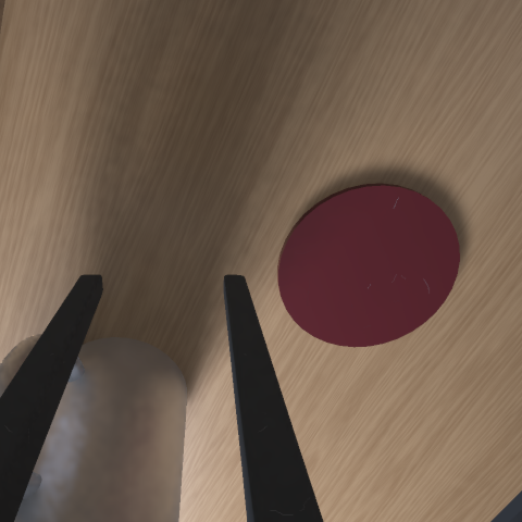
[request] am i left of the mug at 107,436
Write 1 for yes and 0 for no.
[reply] 0
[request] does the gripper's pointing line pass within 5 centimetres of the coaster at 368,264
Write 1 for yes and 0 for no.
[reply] 0
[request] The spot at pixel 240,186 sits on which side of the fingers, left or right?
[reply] right
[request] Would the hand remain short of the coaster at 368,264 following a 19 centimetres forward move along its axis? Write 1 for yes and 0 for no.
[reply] 0
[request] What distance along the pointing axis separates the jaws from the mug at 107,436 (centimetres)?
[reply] 2.1 centimetres
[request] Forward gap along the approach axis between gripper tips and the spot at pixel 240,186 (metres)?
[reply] 0.088 metres
